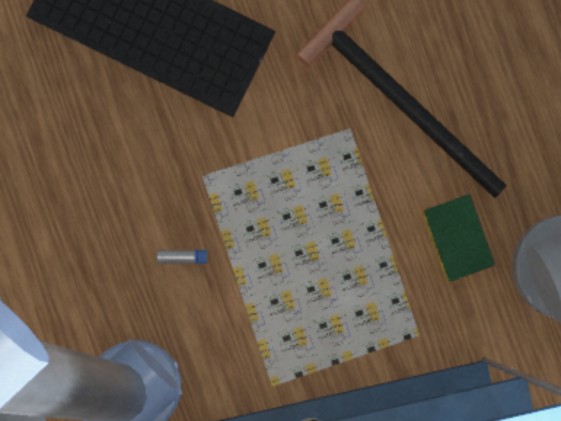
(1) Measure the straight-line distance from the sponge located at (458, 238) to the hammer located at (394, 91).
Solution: Around 0.7 feet.
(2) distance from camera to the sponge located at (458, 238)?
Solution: I'd say 4.8 feet.
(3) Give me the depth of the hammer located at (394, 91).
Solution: 4.9 feet or so.
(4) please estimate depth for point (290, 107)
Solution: Maybe 5.0 feet.
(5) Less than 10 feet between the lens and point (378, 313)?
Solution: yep
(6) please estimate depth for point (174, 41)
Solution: 4.9 feet, roughly.
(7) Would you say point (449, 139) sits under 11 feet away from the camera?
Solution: yep
